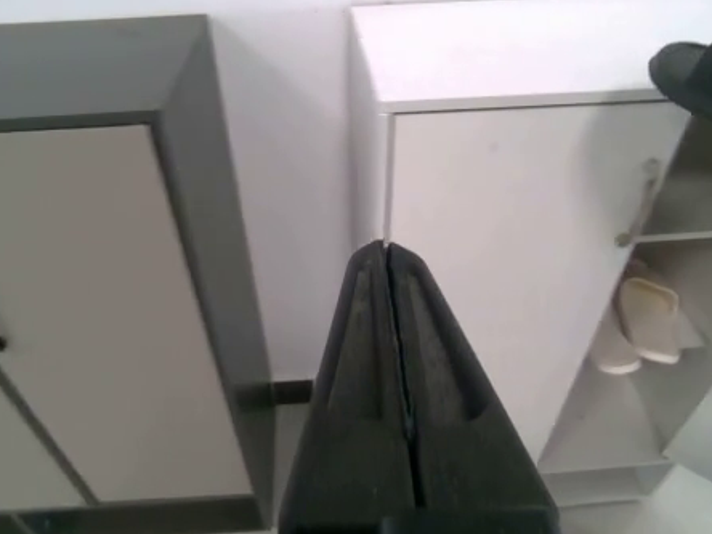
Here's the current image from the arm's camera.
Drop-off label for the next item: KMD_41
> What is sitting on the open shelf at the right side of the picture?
It is a pair of light-colored slippers.
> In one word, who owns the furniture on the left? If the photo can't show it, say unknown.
Unknown
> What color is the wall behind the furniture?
The wall is white.
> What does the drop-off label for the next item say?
It says KMD_41.
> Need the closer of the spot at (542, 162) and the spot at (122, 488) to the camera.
The spot at (542, 162).
